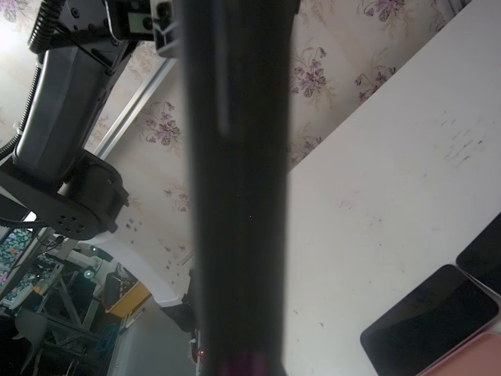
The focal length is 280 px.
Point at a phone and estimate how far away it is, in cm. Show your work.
Location: (446, 311)
Edge pixels: (373, 365), (477, 285)
Apparent size = √((477 - 373)² + (365 - 285)²) = 131 px
Physical size ≈ 14.3 cm
Distance from the camera = focal length × physical size / apparent size = 280 × 14.3 / 131 = 30.6 cm
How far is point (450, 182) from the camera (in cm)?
39.7
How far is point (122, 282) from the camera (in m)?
0.982
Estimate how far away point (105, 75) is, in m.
0.266
